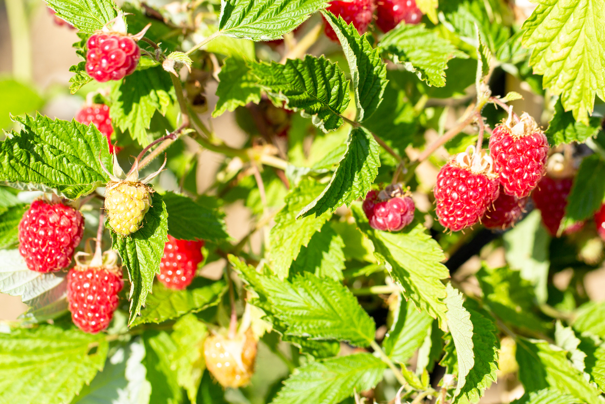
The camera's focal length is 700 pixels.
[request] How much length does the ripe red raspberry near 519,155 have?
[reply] 2.4 cm
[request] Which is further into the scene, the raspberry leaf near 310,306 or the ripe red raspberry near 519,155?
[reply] the raspberry leaf
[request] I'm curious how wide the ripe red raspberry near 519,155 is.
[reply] 1.6 cm
